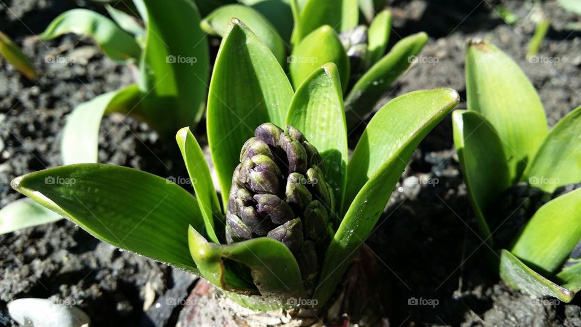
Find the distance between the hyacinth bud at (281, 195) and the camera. approx. 21.1 centimeters
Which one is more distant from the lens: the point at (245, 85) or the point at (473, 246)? the point at (473, 246)
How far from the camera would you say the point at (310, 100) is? approx. 23.1 centimeters
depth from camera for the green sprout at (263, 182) approx. 20.5 centimeters
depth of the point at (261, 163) approx. 20.4 centimeters
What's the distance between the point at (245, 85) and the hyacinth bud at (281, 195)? approx. 4.3 centimeters
